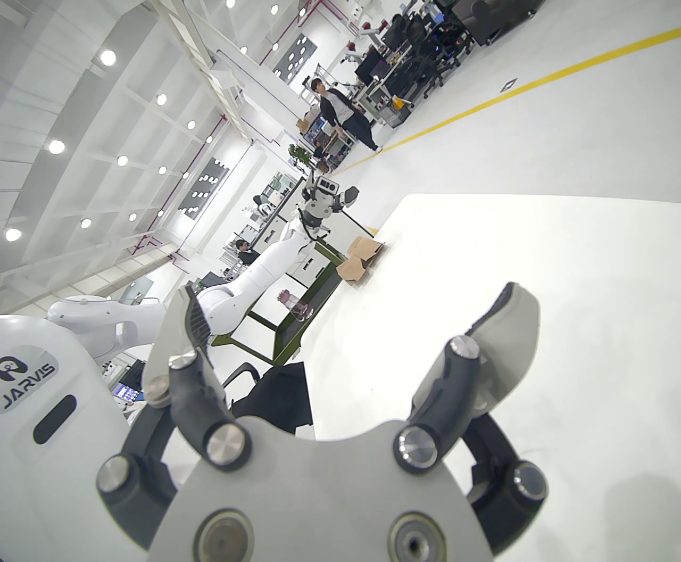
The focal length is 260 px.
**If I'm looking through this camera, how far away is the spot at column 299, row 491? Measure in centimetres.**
Roughly 5 cm from the viewpoint.

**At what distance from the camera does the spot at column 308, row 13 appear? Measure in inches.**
That's 229 in.

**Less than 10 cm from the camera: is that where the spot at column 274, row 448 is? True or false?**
true

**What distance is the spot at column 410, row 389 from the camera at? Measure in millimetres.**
391 mm from the camera.

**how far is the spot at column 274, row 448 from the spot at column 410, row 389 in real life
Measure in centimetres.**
Close to 39 cm.

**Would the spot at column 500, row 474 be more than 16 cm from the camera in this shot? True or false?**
false

